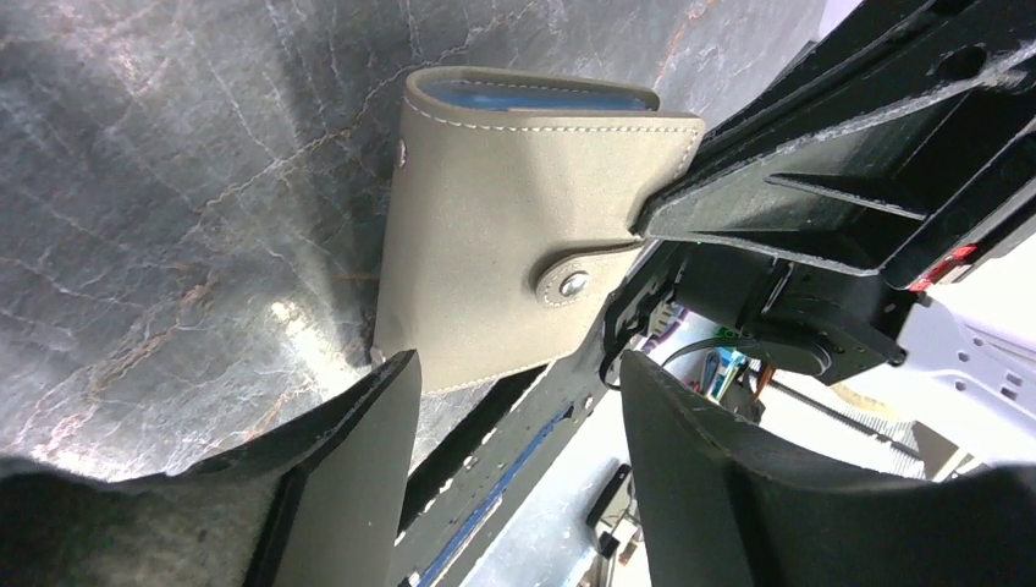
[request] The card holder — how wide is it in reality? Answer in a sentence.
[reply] My estimate is 74 millimeters.
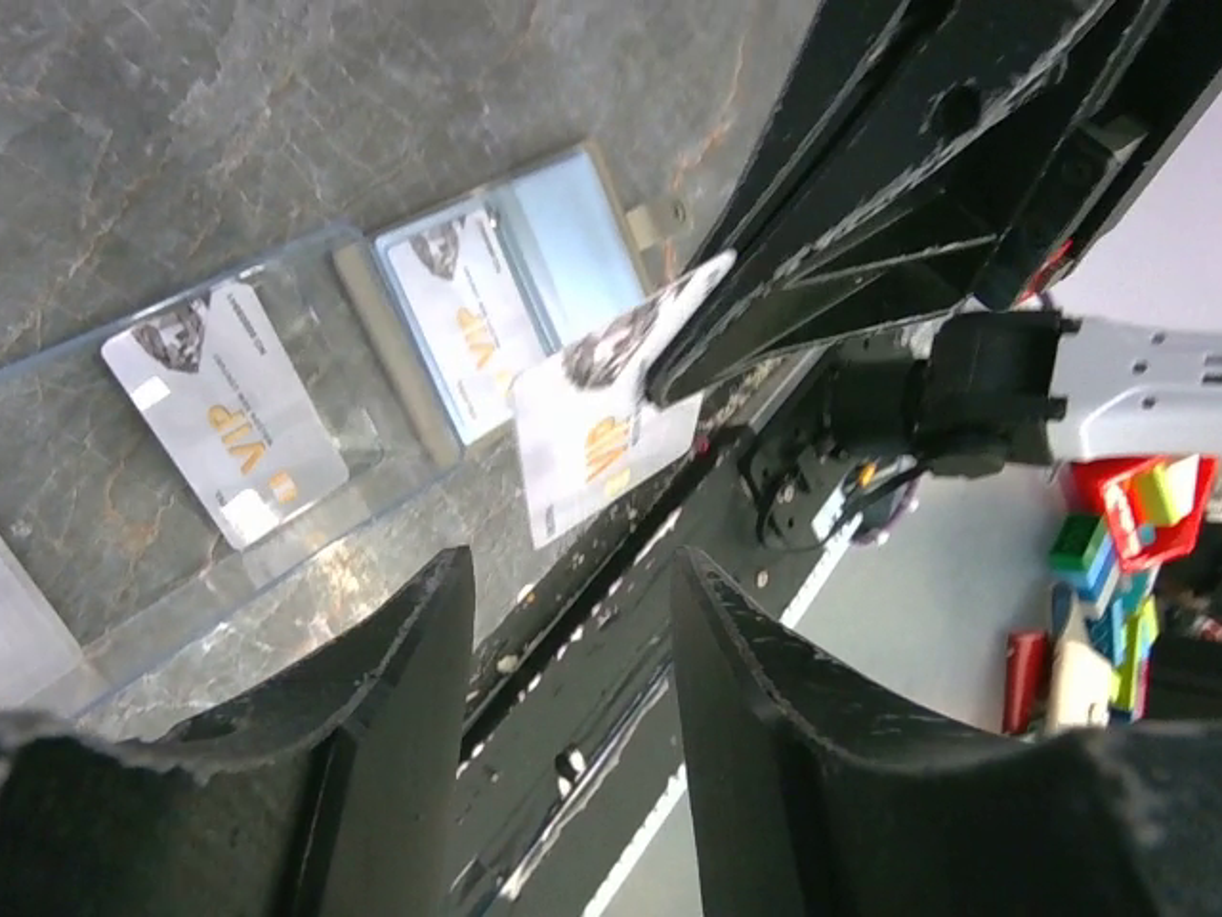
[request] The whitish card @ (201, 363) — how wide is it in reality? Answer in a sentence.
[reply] My estimate is 56 millimeters.
